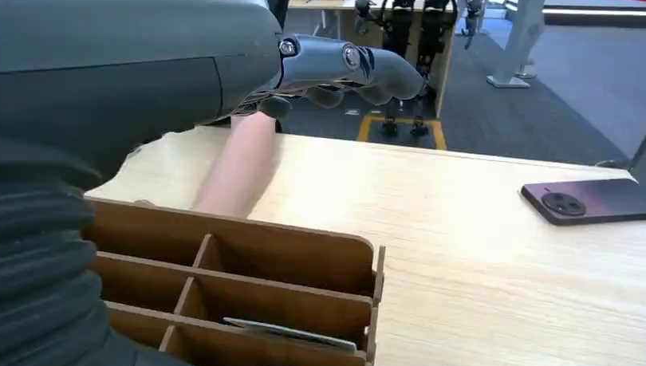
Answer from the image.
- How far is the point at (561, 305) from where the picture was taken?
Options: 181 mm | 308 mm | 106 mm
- 308 mm
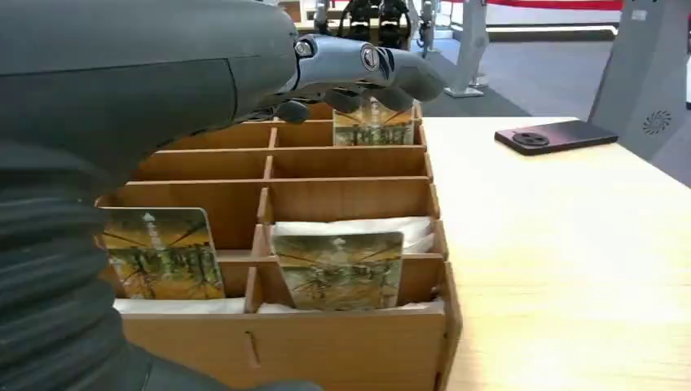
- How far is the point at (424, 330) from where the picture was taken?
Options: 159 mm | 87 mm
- 159 mm
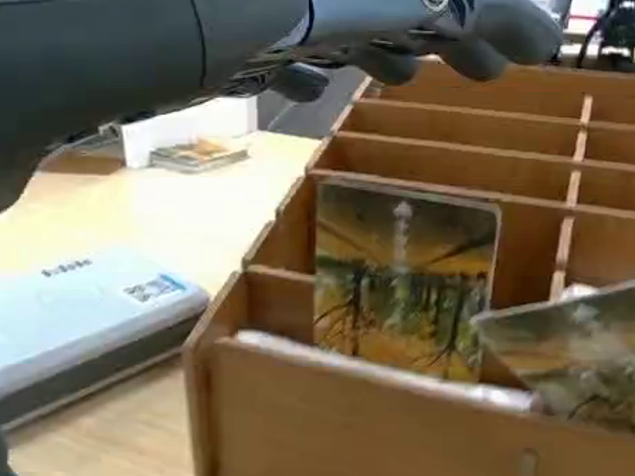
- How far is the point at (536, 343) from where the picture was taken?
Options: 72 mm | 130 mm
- 130 mm
